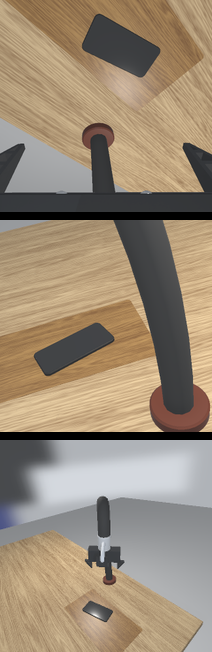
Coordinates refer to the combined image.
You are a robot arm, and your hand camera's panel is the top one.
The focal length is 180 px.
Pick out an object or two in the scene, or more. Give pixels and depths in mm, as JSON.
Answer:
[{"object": "phone", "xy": [119, 46], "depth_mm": 377}]

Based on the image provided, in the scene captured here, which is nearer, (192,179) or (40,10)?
(40,10)

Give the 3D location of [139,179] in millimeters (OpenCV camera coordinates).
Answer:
(121, 265, 662)

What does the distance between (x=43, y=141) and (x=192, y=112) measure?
0.426 metres

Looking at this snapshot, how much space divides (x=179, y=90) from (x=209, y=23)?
159 millimetres

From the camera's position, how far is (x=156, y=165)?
629 mm

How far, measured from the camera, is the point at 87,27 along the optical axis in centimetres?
35.7

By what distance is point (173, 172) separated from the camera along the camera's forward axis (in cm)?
66.2

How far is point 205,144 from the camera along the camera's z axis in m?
0.596

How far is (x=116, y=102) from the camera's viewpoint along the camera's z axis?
464mm

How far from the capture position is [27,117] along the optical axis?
0.458 m

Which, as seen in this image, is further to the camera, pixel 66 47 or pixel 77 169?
pixel 77 169

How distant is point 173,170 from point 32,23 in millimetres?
627

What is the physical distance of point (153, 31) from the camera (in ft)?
1.234

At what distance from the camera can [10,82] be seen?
0.401 metres

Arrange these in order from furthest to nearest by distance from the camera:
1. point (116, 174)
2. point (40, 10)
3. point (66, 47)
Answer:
point (116, 174) > point (66, 47) > point (40, 10)

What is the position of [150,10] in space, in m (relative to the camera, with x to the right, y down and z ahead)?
(0.084, -0.185, 0.353)

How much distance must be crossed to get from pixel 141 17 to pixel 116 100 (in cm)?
19.3
